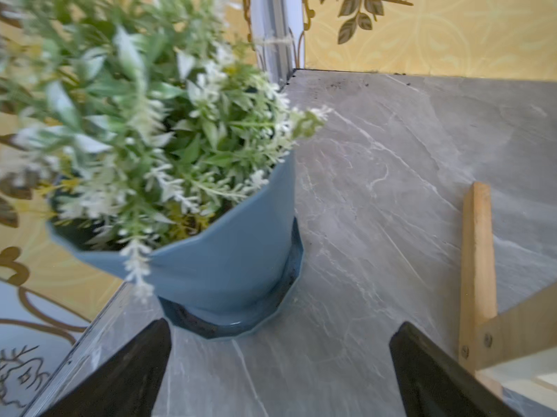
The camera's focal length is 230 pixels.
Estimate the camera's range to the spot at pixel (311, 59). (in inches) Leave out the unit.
17.7
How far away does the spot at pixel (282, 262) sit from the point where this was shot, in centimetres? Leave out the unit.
17.9
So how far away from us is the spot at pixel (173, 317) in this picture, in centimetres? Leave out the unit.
18.4
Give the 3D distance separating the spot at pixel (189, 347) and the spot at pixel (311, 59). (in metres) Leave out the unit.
0.478
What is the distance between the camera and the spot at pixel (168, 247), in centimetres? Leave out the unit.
8.8
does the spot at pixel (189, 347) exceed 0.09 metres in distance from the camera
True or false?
true
